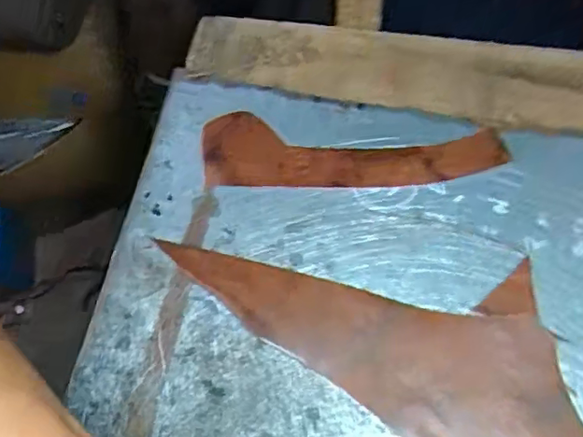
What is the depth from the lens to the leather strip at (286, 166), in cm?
45.3
